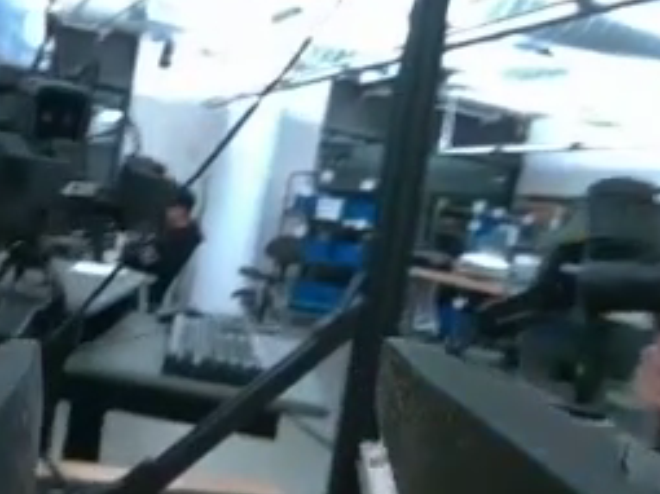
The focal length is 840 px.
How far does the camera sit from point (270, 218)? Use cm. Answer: approx. 489.0 cm
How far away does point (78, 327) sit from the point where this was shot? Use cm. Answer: approx. 111.0 cm
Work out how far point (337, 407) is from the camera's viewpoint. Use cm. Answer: approx. 79.7 cm
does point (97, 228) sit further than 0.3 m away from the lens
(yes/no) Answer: yes
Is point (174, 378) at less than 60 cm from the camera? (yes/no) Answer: no
